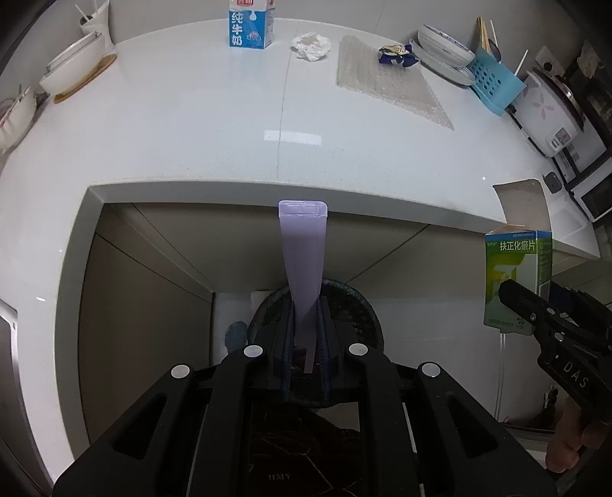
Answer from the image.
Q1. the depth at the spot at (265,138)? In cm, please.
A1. About 20.1 centimeters from the camera.

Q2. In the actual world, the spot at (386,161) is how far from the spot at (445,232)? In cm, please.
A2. 16.9 centimeters

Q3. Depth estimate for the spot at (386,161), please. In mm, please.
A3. Close to 213 millimeters.

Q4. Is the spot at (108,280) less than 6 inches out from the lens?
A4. No.

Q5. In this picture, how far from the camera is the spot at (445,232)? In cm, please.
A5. Looks like 30.5 centimeters.

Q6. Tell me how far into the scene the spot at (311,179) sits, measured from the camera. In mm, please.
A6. The spot at (311,179) sits about 191 millimeters away.

